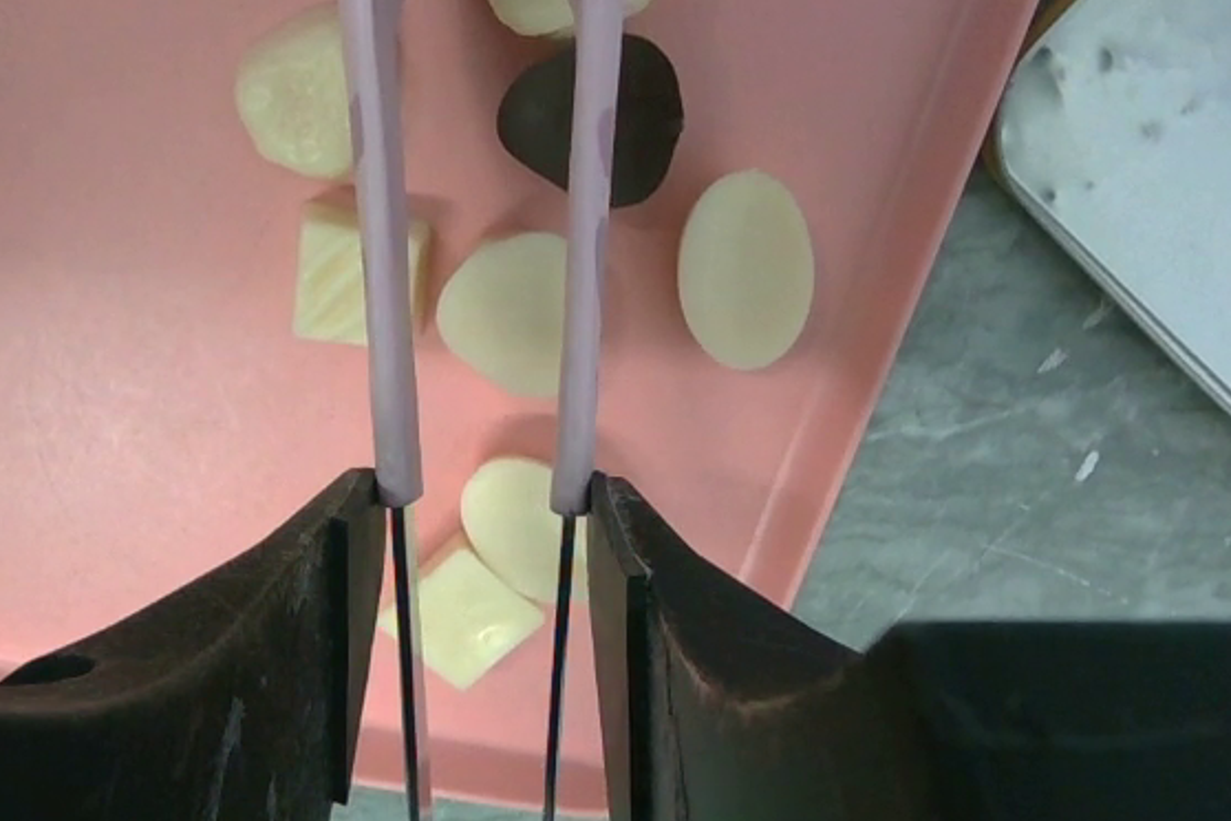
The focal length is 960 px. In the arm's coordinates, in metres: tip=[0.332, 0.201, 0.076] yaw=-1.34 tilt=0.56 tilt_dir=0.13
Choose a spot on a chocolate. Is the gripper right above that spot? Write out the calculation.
Chocolate: pixel (517, 312)
Where the gripper would land: (481, 373)
Gap right in the image: about 0.007 m
Gap up in the image: about 0.018 m
Image right, in the arm's axes = (cos(yaw), sin(yaw)) = (cos(-1.34), sin(-1.34)) = (0.229, -0.973)
Image up, in the arm's axes = (-sin(yaw), cos(yaw)) = (0.973, 0.229)
Move = gap right * image right + gap up * image up = 0.007 * (0.229, -0.973) + 0.018 * (0.973, 0.229) = (0.019, -0.003) m
New position = tip + move = (0.332, 0.201) + (0.019, -0.003) = (0.351, 0.198) m
Distance to move = sqrt(0.019^2 + (-0.003)^2) = 0.019 m
Lined up (within 0.02 m)? 0.019 < 0.02, so yes
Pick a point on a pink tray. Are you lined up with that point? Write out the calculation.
Pink tray: pixel (14, 338)
Where the gripper would land: (481, 373)
Gap right in the image: about -0.097 m
Gap up in the image: about 0.011 m
Image right, in the arm's axes = (cos(yaw), sin(yaw)) = (cos(-1.34), sin(-1.34)) = (0.229, -0.973)
Image up, in the arm's axes = (-sin(yaw), cos(yaw)) = (0.973, 0.229)
Move = gap right * image right + gap up * image up = -0.097 * (0.229, -0.973) + 0.011 * (0.973, 0.229) = (-0.012, 0.097) m
New position = tip + move = (0.332, 0.201) + (-0.012, 0.097) = (0.320, 0.298) m
Distance to move = sqrt((-0.012)^2 + 0.097^2) = 0.098 m
Lined up (within 0.02 m)? 0.098 >= 0.02, so no
